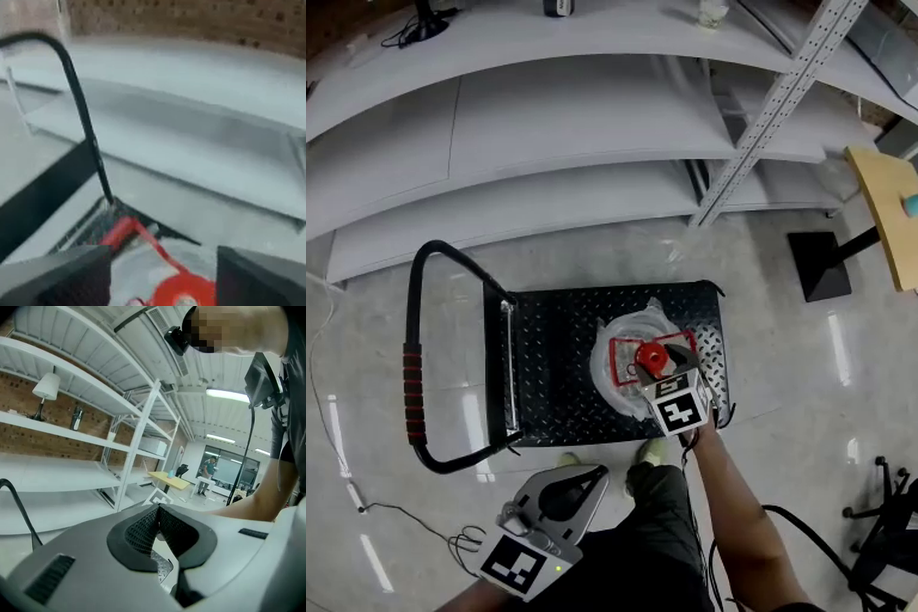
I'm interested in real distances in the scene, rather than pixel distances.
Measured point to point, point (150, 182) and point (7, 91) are 2.38 m apart.
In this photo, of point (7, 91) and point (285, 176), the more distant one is point (7, 91).
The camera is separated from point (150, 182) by 1.21 m.
